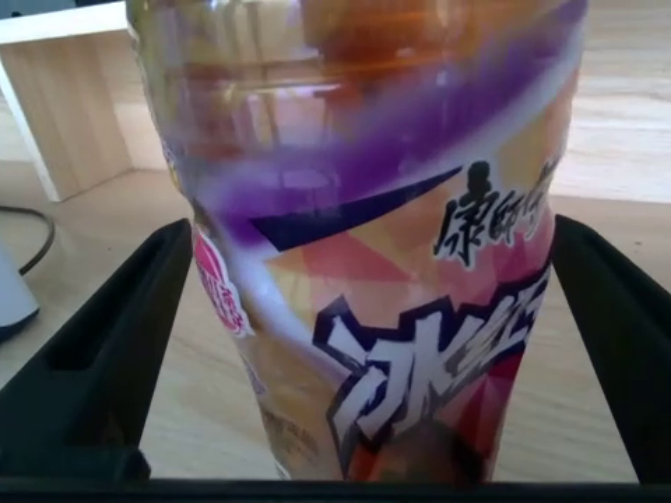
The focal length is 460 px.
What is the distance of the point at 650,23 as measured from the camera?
0.978ft

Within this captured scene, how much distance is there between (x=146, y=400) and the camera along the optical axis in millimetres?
89

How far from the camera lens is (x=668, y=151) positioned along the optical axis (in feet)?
1.075

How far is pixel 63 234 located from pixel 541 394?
0.415m

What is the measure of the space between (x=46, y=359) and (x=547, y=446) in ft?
0.588

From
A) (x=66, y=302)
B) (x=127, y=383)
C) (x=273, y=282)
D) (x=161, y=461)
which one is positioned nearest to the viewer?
(x=273, y=282)

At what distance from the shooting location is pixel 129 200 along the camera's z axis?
47.2 cm

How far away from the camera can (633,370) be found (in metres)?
0.085

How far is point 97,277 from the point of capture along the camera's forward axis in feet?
1.116

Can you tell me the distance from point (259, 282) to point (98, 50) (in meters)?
0.560

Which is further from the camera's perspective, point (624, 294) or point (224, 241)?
point (624, 294)

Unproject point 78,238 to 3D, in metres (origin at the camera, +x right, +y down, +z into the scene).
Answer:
(-0.229, -0.012, 0.408)

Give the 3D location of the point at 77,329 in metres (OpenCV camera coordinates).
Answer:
(-0.046, 0.014, 0.082)

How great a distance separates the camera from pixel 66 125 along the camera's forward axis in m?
0.489

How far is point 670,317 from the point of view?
0.084 meters

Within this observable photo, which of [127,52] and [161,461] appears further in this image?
[127,52]

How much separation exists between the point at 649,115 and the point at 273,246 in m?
0.367
